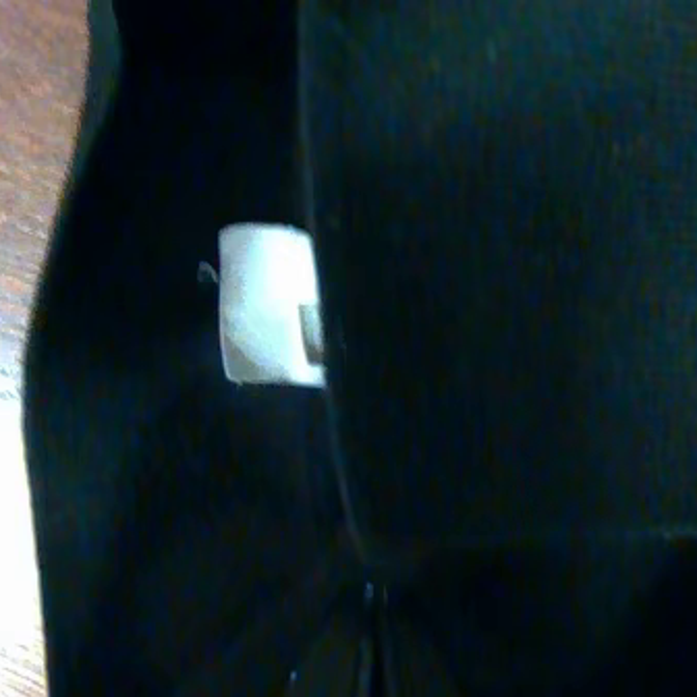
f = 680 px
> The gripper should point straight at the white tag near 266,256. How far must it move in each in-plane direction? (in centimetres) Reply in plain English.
Shift it 2.1 cm left and 3.6 cm up.
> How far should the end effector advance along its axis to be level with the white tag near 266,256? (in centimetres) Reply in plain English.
5.9 cm.
